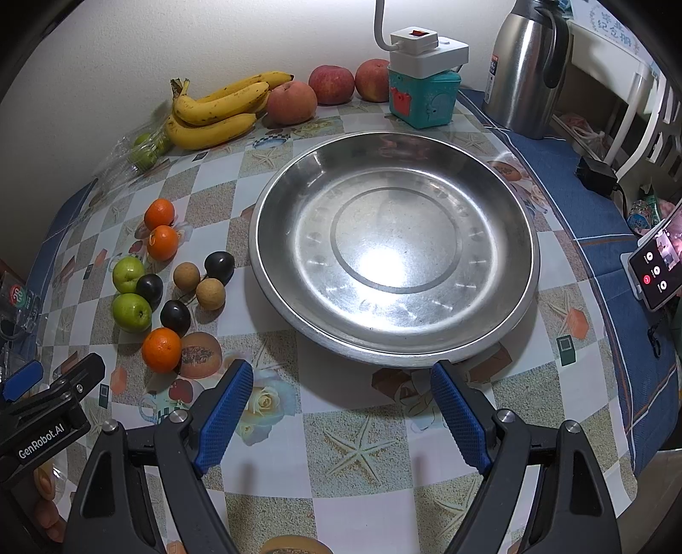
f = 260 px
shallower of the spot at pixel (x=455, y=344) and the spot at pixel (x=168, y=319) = spot at pixel (x=455, y=344)
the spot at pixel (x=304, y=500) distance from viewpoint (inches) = 5.3
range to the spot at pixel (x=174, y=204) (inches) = 10.7
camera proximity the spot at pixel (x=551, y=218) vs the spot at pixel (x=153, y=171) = spot at pixel (x=551, y=218)
